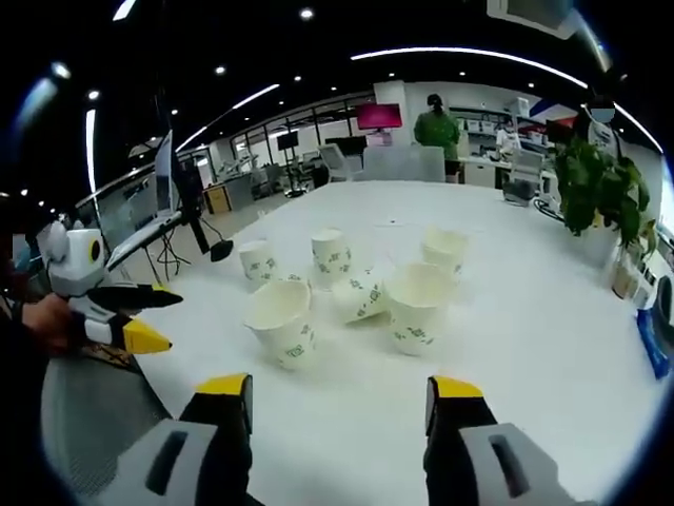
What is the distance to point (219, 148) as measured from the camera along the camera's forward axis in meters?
4.984

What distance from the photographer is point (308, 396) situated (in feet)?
0.665

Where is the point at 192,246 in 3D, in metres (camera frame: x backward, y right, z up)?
(-3.057, -2.404, 0.393)

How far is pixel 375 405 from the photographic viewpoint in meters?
0.185

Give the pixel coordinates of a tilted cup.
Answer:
(282, 322)

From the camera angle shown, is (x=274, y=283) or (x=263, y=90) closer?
(x=274, y=283)

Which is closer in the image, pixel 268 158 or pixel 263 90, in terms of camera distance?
pixel 263 90

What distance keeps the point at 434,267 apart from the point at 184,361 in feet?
1.189

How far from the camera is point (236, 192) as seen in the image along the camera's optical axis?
13.964 ft

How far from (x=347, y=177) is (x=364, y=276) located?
199.7 centimetres

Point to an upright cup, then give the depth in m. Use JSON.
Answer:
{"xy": [417, 306], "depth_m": 0.186}

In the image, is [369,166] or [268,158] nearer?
[369,166]

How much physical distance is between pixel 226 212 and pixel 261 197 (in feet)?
3.091

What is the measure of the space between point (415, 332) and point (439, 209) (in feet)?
1.757

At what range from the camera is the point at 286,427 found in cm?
17.3

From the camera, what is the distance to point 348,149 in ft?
12.832

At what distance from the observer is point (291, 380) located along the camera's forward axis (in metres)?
0.223

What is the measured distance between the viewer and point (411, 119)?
3833 millimetres

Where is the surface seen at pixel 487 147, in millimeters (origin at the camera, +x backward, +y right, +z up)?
(-3373, 3165, 2619)
